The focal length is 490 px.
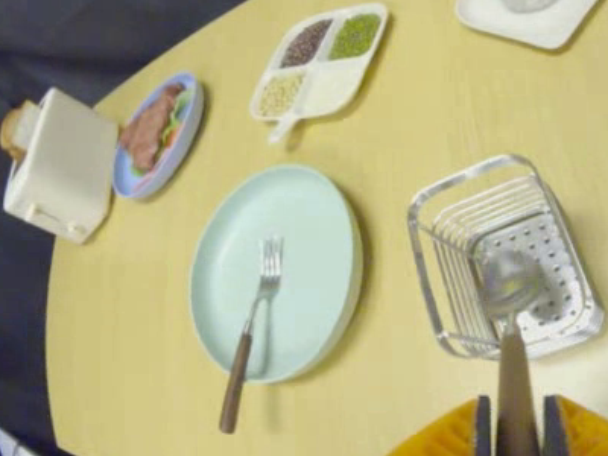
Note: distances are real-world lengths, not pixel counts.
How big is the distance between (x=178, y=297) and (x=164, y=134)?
27.2 centimetres

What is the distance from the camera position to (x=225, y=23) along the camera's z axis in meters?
0.771

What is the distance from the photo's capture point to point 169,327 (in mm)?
537

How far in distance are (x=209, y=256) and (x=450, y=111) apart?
28.3cm

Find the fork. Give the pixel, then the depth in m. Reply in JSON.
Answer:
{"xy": [243, 347], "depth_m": 0.405}

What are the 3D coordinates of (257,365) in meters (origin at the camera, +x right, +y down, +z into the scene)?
(-0.050, 0.134, 0.415)

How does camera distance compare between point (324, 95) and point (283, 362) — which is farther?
point (324, 95)

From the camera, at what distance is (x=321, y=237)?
0.415 metres

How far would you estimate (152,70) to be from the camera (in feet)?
2.913

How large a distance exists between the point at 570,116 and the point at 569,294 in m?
0.156

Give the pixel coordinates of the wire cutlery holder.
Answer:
[456,239]

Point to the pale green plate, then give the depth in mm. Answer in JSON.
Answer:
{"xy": [307, 239], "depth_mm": 427}

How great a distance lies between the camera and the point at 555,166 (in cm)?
30.4

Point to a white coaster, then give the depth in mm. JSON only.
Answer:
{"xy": [576, 3], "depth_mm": 331}

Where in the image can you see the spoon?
(514, 344)

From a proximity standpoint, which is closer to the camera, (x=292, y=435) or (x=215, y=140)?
(x=292, y=435)

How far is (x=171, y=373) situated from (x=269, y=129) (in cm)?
32.4

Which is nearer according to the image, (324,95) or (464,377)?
(464,377)

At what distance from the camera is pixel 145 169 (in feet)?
2.216

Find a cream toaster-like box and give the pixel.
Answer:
(61, 161)

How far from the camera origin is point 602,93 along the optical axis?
0.298 m

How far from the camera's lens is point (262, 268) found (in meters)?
0.453

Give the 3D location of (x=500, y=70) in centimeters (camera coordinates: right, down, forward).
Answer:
(15.8, -15.3, 36.8)
